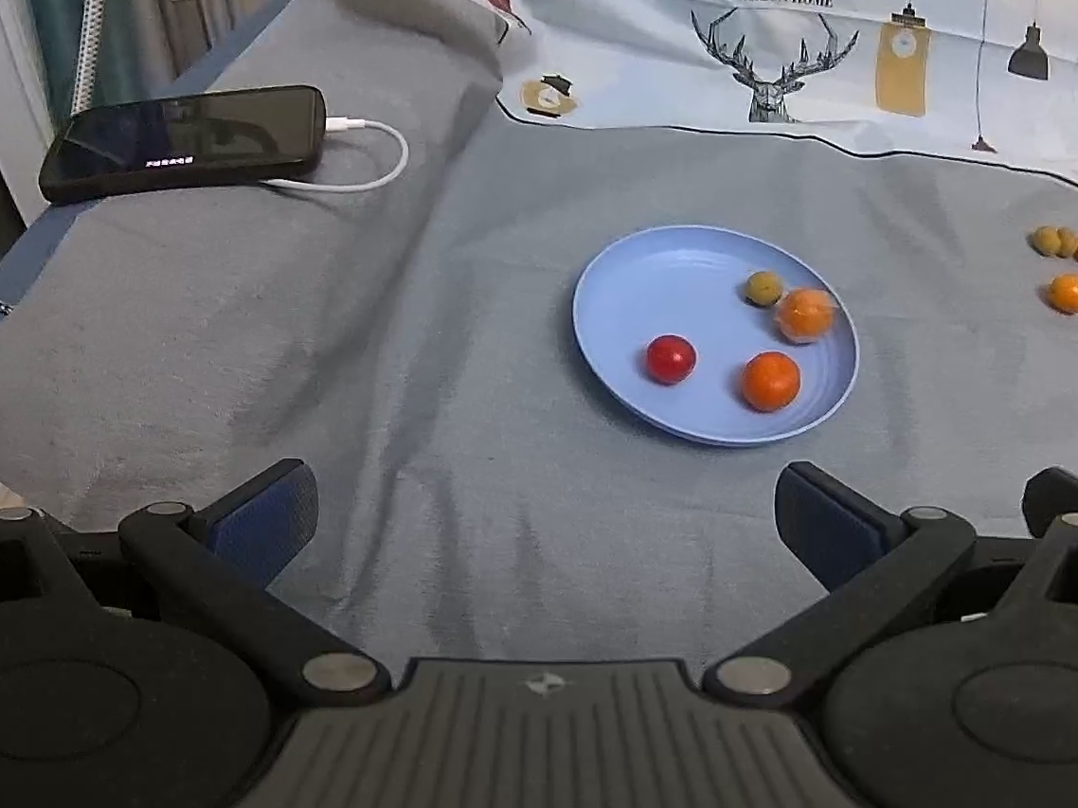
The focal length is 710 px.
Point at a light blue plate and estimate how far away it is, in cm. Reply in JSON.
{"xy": [628, 279], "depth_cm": 49.8}
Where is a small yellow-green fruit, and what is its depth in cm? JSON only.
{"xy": [763, 288], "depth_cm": 48.8}
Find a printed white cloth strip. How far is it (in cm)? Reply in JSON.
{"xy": [903, 62], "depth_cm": 68.1}
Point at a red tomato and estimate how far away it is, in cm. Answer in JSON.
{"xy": [671, 359], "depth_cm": 43.1}
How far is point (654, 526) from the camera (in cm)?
37.1
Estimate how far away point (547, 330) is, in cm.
47.1
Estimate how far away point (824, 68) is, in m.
0.707
